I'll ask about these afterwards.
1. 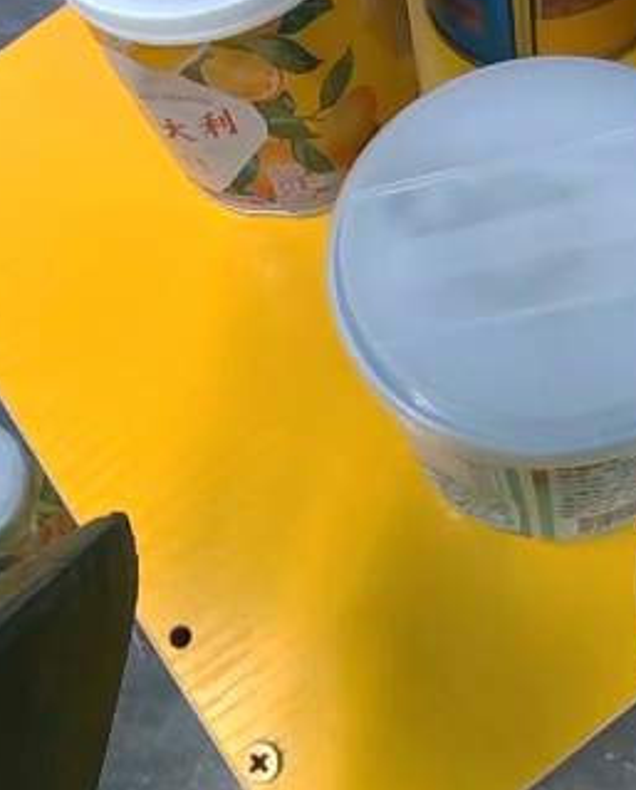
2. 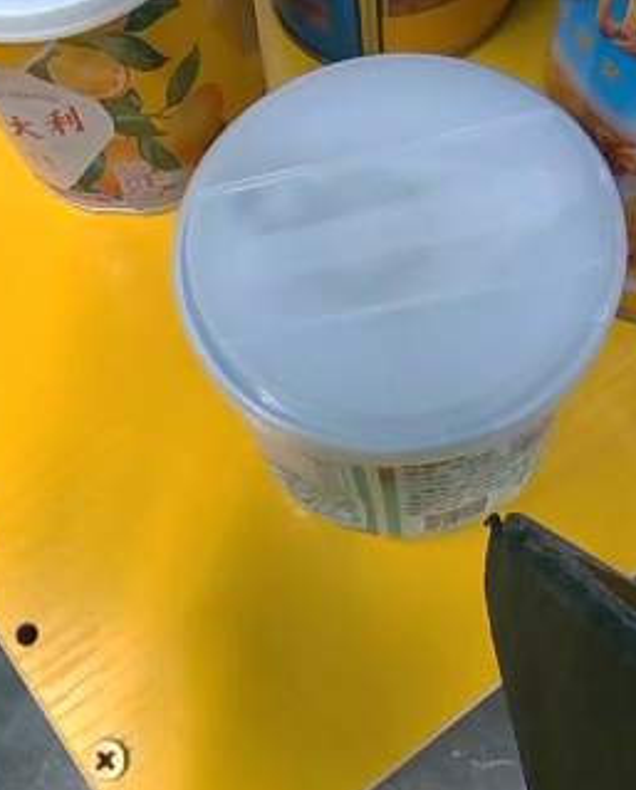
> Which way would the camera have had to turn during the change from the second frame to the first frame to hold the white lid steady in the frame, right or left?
Right.
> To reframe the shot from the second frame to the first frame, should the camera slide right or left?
Left.
